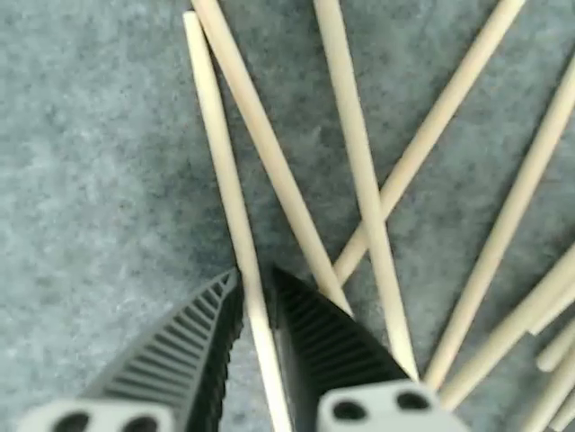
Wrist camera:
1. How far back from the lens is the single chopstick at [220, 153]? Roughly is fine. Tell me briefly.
It's about 12 centimeters away.
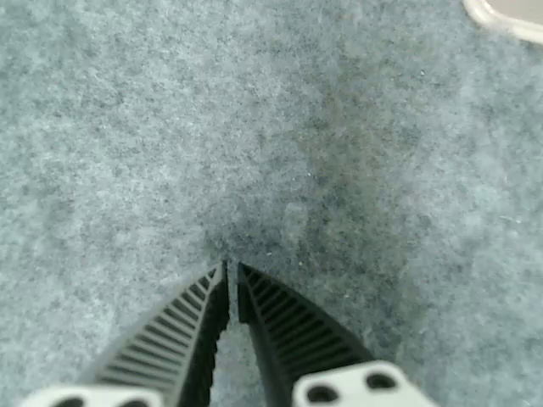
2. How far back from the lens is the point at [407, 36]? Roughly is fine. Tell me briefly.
It's about 16 centimeters away.
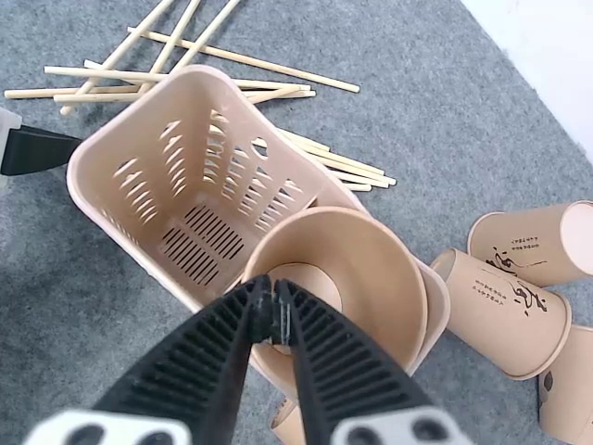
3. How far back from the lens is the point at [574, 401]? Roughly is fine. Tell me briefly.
It's about 30 centimeters away.
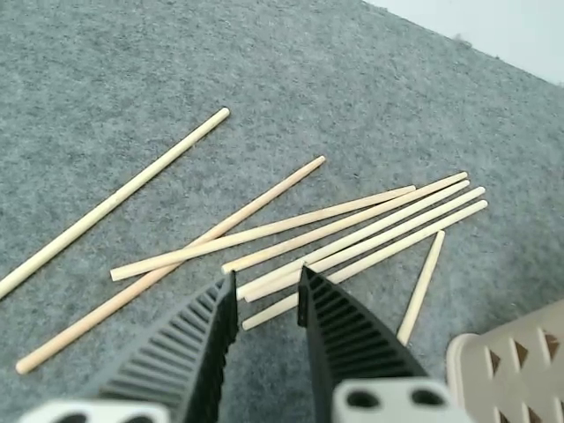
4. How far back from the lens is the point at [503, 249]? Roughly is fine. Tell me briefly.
It's about 20 centimeters away.
